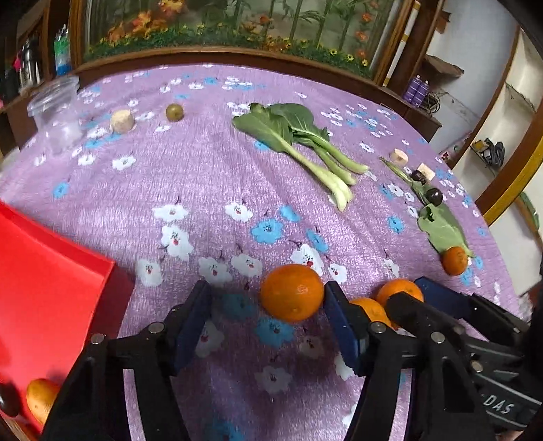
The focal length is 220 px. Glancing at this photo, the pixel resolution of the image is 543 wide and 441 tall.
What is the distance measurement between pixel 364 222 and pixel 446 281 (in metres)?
0.122

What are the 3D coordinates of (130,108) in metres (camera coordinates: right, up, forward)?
(-0.209, 0.170, 0.241)

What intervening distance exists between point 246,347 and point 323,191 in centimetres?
15.0

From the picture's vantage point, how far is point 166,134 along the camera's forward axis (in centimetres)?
21.2

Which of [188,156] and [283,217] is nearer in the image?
[283,217]

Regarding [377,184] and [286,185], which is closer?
[286,185]

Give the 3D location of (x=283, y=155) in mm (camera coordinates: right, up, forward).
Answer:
(13, 69, 221)

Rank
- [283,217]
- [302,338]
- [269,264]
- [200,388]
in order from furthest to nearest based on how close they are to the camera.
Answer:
[283,217], [269,264], [302,338], [200,388]

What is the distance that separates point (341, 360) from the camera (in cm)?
10.9

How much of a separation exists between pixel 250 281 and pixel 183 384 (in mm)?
76

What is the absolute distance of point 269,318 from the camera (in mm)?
119

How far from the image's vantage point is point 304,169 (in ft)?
0.701

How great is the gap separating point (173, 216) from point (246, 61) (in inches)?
42.79

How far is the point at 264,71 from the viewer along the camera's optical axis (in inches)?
17.26

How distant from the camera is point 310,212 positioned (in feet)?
0.582

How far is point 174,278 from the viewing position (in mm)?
121

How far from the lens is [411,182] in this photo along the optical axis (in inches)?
10.36
